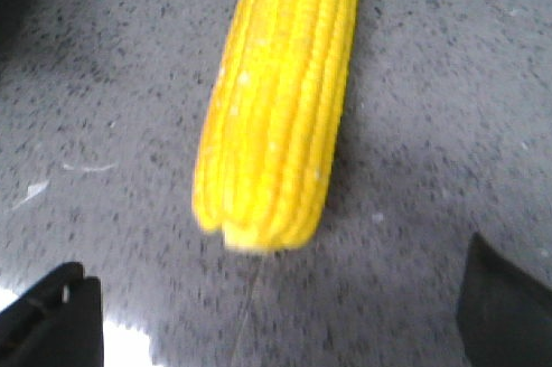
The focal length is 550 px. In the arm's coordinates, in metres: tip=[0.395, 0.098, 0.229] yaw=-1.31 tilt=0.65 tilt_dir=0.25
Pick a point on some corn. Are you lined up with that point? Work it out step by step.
Corn: pixel (262, 173)
Going straight down, the gripper lands at: (280, 305)
Offset right in the image ≈ -0.005 m
Offset up in the image ≈ 0.043 m
Image right, in the arm's axes = (cos(yaw), sin(yaw)) = (cos(-1.31), sin(-1.31)) = (0.258, -0.966)
Image up, in the arm's axes = (-sin(yaw), cos(yaw)) = (0.966, 0.258)
Move = offset right × image right + offset up × image up = -0.005 × (0.258, -0.966) + 0.043 × (0.966, 0.258) = (0.040, 0.016) m
New position = tip + move = (0.395, 0.098) + (0.040, 0.016) = (0.435, 0.114) m
Distance to move = √(0.040² + 0.016²) = 0.043 m
Lined up (within 0.02 m)? 0.043 ≥ 0.02, so no
